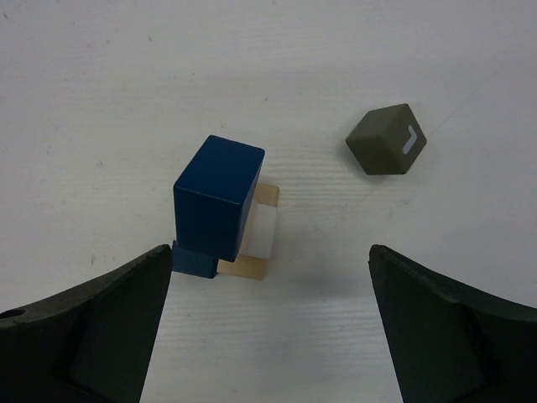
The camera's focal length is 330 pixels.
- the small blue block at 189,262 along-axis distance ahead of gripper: 0.9 inches
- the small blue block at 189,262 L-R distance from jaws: left 2.0 inches
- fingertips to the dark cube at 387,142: 3.5 inches
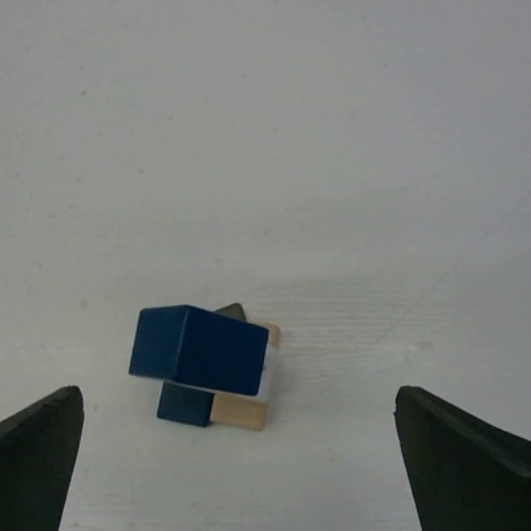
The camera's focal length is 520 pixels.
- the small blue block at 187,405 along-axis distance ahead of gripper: 2.8 inches
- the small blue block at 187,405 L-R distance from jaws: left 1.2 inches
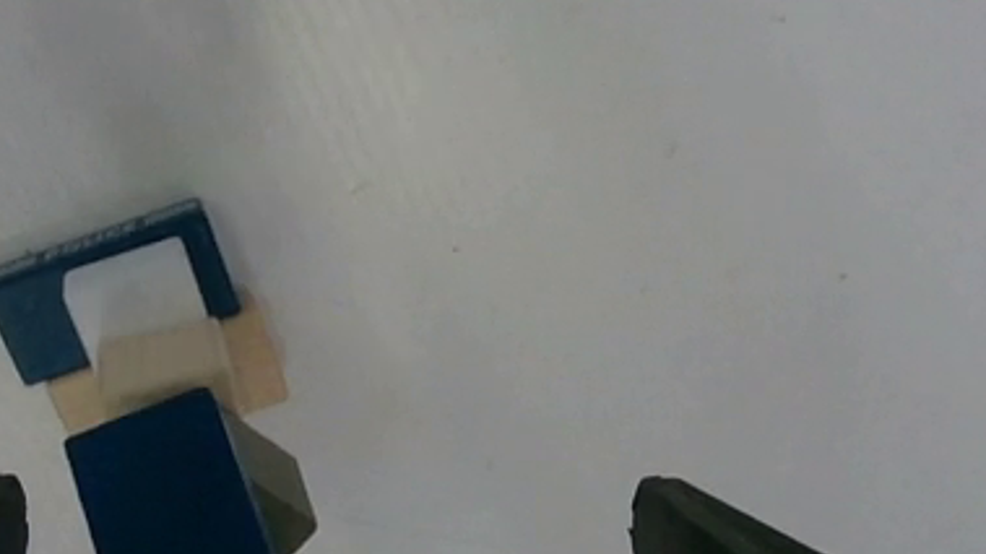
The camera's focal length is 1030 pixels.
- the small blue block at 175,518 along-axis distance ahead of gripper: 0.5 inches
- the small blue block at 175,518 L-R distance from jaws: left 1.2 inches
